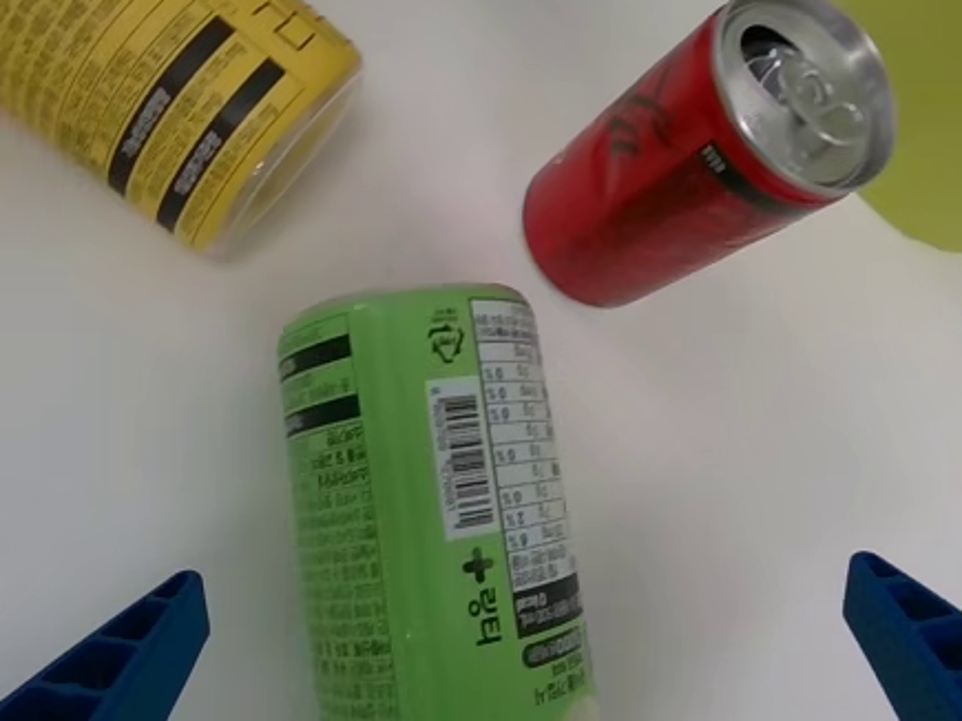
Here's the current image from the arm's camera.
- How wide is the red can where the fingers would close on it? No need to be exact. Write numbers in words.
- five centimetres
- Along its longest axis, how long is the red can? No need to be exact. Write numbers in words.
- eleven centimetres
